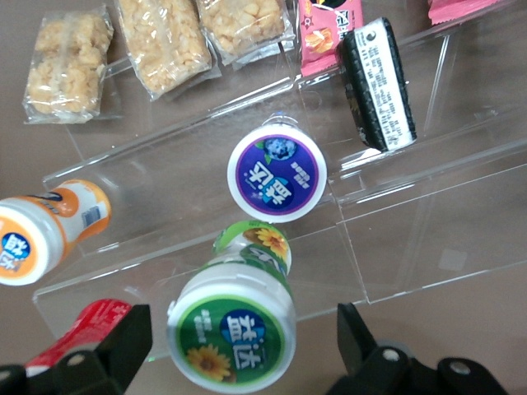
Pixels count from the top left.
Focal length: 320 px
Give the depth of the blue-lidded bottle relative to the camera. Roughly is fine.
172 millimeters
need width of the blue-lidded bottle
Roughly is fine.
54 millimeters
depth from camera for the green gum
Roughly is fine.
129 millimeters
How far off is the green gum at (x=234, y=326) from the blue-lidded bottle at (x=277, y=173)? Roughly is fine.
81 millimeters
